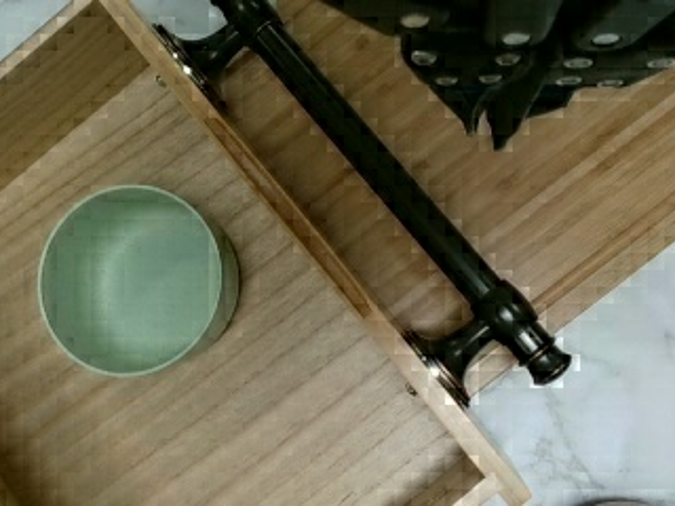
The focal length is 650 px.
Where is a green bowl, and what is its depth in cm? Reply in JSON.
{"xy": [131, 279], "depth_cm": 41.8}
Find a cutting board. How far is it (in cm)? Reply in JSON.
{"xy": [644, 159], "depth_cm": 42.1}
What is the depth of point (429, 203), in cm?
36.3
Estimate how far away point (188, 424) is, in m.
0.412
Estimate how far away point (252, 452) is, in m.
0.407
